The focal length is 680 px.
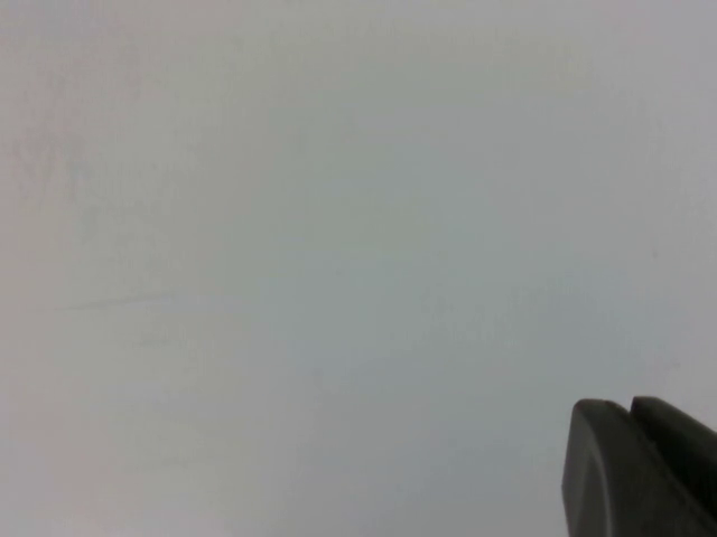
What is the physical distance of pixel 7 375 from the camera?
1.247 ft

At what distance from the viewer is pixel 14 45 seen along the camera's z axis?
14.43 inches

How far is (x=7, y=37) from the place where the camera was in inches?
14.41

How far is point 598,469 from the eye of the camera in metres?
0.10

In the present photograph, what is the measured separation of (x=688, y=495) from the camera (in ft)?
0.28

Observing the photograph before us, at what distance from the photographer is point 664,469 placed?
9.0 cm

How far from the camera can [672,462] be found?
0.10 metres

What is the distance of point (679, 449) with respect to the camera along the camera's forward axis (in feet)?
0.32

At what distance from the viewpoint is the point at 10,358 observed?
14.94 inches
